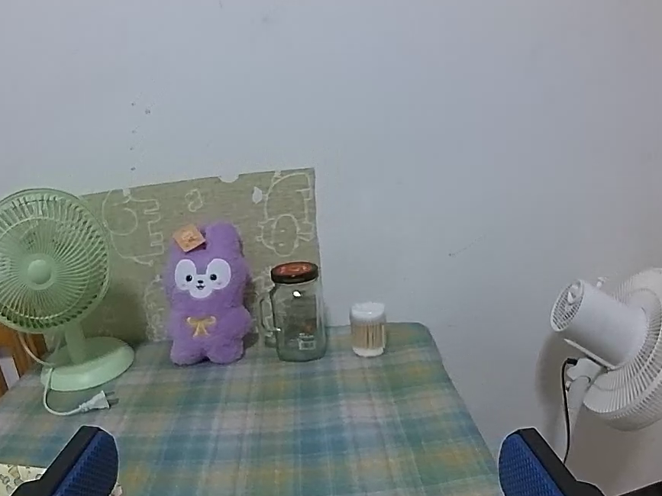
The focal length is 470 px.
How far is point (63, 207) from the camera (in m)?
0.58
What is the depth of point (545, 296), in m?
0.83
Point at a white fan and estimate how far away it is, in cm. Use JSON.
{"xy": [639, 333], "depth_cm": 63.1}
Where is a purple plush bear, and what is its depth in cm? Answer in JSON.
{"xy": [206, 281], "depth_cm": 72.2}
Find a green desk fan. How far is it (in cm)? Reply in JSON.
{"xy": [37, 261], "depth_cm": 56.8}
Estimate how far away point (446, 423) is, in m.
0.54
